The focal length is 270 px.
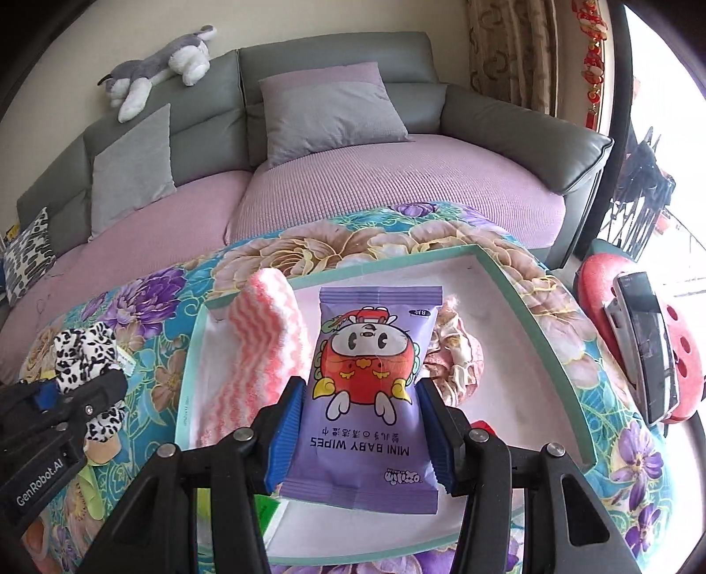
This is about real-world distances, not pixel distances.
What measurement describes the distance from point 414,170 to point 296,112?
15.70 inches

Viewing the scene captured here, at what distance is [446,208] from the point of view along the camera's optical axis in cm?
38.6

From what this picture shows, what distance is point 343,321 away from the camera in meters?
0.122

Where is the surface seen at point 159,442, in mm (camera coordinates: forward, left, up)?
(180, 185, -121)

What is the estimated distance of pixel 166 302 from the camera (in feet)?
0.992

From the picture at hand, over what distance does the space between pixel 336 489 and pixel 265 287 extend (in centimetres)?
15.6

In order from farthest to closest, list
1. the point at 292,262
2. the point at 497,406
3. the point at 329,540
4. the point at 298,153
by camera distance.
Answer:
the point at 298,153 → the point at 292,262 → the point at 497,406 → the point at 329,540

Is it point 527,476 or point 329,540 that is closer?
point 527,476

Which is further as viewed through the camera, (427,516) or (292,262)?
(292,262)

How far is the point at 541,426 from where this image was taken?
0.156 metres

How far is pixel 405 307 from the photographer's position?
12.1 centimetres

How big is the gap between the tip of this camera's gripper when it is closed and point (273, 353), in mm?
87

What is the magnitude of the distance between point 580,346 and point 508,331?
0.253 ft

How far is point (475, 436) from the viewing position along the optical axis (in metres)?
0.073

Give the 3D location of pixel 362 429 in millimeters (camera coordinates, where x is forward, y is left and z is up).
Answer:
(94, -2, -44)

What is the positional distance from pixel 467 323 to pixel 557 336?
89mm

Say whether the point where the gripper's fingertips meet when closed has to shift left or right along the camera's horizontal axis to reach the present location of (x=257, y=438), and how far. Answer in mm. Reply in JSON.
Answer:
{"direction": "left", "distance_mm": 33}

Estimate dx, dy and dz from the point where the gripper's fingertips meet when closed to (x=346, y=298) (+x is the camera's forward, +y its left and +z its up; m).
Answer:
(0.002, 0.007, 0.043)

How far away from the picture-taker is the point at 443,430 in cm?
7.9

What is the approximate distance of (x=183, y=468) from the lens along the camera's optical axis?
6.1 centimetres

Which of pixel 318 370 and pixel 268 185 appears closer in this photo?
pixel 318 370

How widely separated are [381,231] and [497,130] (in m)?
0.667

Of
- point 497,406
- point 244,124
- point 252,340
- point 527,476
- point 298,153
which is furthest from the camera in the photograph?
point 244,124

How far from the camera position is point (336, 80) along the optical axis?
59.5cm

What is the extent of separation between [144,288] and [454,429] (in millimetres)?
455

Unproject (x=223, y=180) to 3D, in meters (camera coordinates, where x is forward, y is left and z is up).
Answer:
(0.679, 0.408, 0.397)

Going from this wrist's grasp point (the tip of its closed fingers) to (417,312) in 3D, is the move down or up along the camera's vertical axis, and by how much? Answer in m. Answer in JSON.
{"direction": "up", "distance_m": 0.036}
